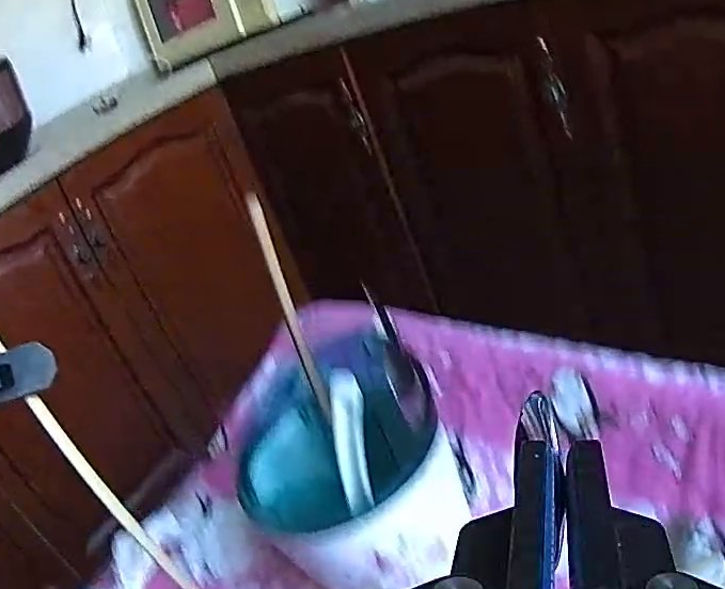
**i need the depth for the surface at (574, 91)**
About 87.2 cm

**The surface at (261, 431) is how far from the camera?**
About 37.8 cm

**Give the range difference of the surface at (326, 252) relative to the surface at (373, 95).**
About 34.6 cm

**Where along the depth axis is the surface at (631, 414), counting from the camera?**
About 36.5 cm

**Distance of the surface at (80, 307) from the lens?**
About 119.1 cm

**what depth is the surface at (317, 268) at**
About 152.9 cm

